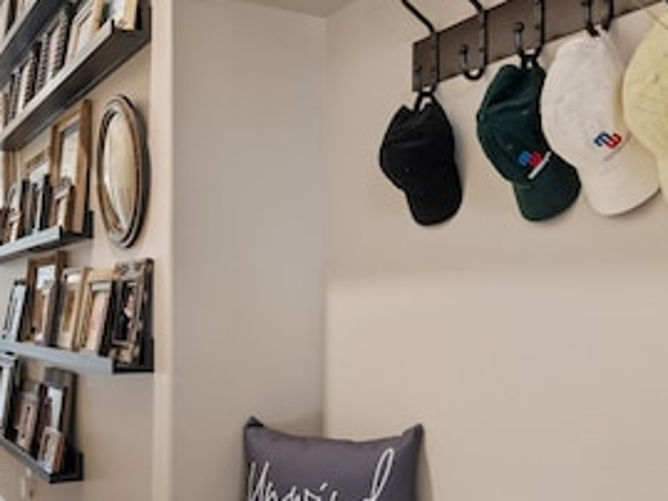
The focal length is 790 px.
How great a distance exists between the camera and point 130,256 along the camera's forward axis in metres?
2.14

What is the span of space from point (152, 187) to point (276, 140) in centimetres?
34

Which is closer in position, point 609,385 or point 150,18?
point 609,385

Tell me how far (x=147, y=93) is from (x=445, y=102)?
32.1 inches

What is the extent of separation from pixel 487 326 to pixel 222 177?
748mm

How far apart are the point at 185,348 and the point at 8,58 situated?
185cm

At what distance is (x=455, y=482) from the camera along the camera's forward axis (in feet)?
5.55

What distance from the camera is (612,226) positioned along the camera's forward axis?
1.43 meters

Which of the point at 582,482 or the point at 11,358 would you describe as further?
the point at 11,358

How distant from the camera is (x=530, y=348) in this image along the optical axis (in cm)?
155

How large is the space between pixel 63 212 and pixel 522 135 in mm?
1572

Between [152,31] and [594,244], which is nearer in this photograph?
[594,244]

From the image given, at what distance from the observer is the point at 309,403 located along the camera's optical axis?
81.5 inches

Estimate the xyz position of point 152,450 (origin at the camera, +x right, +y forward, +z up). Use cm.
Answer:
(-48, 199, -52)

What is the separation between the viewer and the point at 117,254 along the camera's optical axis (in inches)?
88.1

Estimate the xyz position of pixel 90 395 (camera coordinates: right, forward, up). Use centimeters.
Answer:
(-80, 247, -48)

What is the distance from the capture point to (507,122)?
1507mm

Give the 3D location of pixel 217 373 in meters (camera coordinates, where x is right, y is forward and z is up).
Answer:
(-0.30, 1.93, -0.31)

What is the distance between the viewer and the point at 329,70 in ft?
6.93

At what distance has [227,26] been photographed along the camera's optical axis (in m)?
1.98

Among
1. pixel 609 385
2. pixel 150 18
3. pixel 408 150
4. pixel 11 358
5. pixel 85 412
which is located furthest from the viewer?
pixel 11 358

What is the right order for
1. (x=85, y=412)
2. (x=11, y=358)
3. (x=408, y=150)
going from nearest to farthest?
(x=408, y=150) < (x=85, y=412) < (x=11, y=358)

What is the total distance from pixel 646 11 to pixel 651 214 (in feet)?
1.03
